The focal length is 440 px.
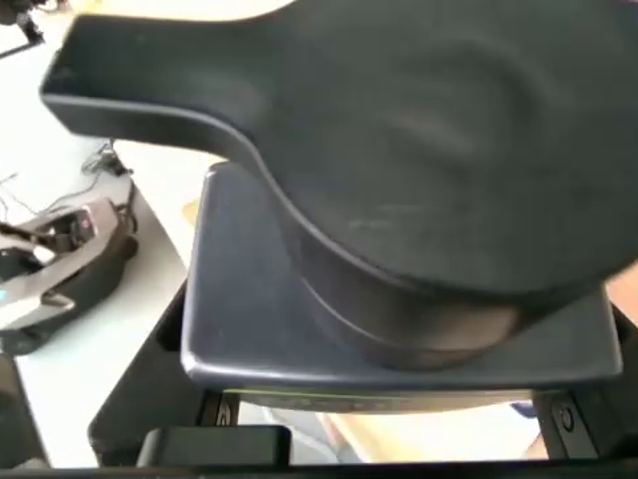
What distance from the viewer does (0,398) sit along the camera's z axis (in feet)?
1.658

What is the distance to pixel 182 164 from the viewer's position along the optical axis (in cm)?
88.9

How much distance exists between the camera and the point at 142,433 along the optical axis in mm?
73

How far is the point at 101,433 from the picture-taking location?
73 millimetres

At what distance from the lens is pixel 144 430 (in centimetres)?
7.4

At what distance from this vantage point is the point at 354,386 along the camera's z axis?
72 millimetres

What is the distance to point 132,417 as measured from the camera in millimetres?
75
